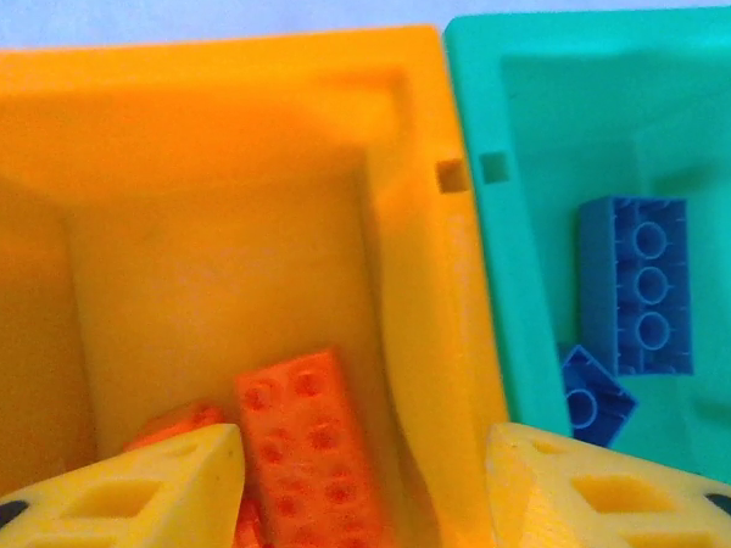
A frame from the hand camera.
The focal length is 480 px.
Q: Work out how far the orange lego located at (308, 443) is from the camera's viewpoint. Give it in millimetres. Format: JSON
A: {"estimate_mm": 146}
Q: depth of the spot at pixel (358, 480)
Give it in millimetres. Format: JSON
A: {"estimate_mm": 148}
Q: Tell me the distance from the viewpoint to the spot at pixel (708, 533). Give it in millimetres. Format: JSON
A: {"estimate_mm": 57}
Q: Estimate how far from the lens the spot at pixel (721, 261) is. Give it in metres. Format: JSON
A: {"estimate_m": 0.17}
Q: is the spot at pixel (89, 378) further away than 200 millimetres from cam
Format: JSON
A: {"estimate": false}
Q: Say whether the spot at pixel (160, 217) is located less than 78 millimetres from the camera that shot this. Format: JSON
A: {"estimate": false}
